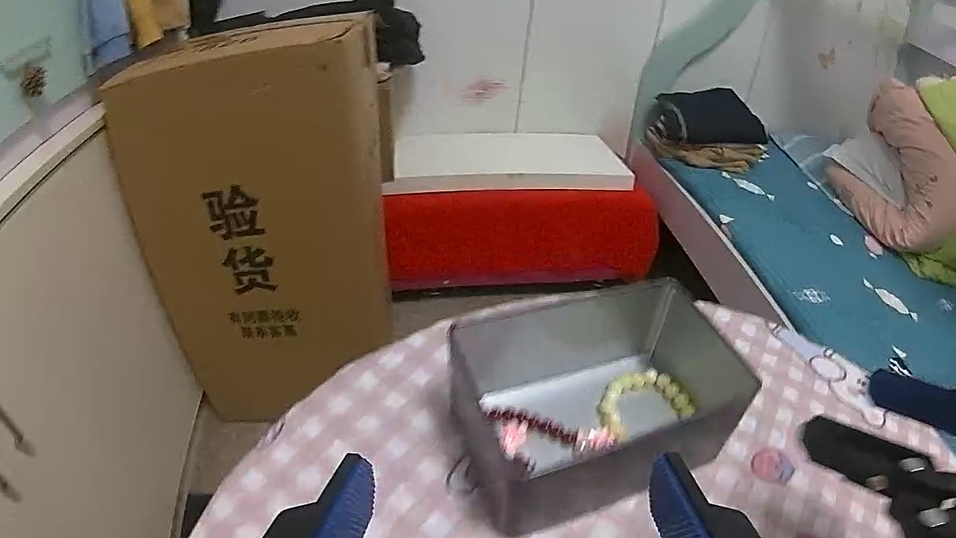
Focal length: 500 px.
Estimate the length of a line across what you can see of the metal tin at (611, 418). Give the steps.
True span: about 11.3 cm
Edge pixels: (576, 294), (633, 493)
Span in the image = sqrt((633 - 576)^2 + (493 - 294)^2) = 207 px
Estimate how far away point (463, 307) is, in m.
1.45
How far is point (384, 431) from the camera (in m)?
0.28
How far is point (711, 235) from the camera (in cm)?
114.8
